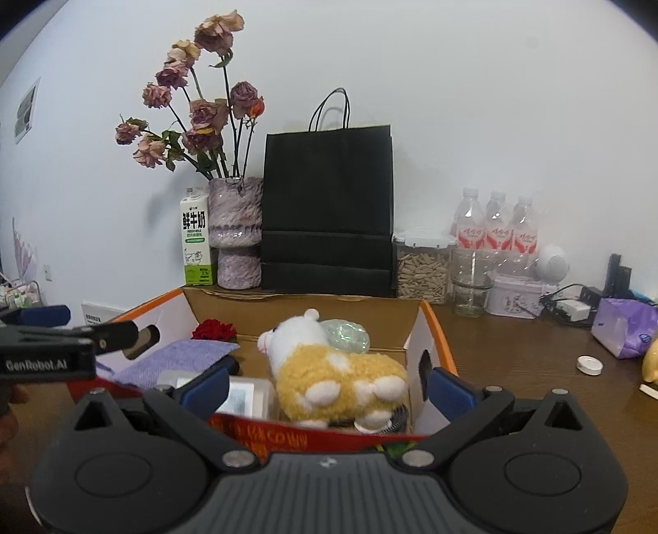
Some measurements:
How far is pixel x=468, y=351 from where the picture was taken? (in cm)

Depth: 38cm.

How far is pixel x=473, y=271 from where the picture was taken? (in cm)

Depth: 51cm.

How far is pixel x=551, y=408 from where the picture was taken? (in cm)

Depth: 7cm.

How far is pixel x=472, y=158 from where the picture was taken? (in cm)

Depth: 55cm.

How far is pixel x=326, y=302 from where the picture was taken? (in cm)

Depth: 37cm.

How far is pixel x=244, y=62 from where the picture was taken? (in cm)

Depth: 59cm.

